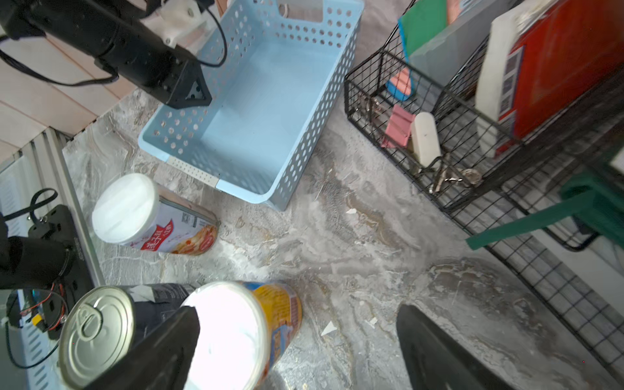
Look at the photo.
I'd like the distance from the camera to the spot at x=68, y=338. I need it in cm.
19.4 cm.

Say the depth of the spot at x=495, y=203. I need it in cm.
25.3 cm.

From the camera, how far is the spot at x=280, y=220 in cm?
30.3 cm.

